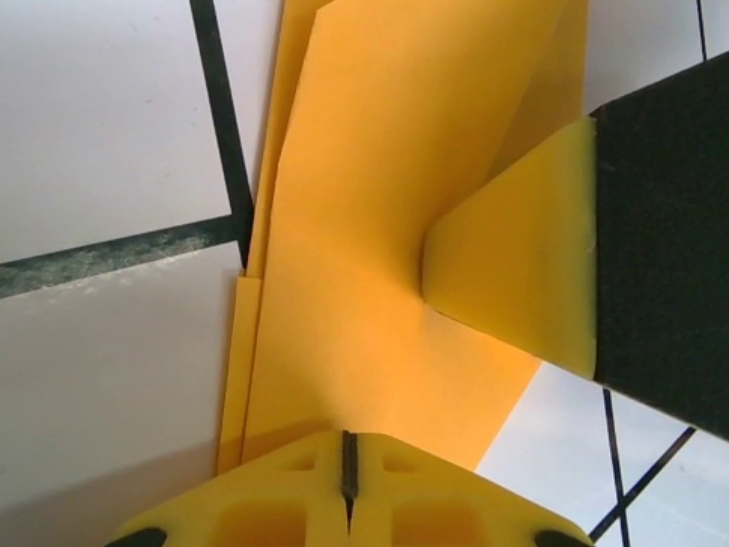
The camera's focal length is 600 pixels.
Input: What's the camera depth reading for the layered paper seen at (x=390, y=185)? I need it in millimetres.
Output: 105
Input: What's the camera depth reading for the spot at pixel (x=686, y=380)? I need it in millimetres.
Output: 67
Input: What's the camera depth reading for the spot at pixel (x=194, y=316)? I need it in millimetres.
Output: 85
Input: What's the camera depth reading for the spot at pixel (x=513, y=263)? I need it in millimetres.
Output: 85
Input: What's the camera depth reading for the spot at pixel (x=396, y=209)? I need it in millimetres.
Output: 107
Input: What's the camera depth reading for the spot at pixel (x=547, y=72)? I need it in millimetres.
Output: 145
